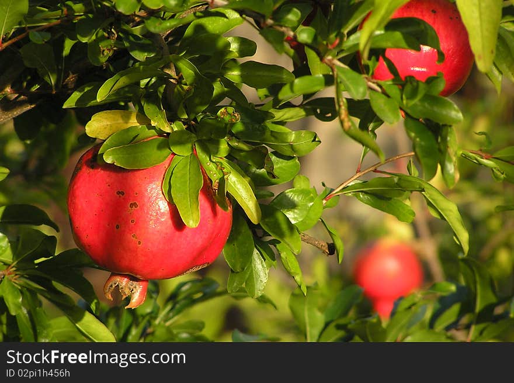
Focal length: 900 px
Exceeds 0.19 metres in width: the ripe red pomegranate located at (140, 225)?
no

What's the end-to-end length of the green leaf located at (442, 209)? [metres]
Measured end to end, the green leaf located at (442, 209) is approximately 0.051 metres.

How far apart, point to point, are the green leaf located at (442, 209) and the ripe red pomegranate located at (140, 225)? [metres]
The Euclidean distance from the green leaf located at (442, 209) to the ripe red pomegranate located at (140, 225) measures 0.153 metres.

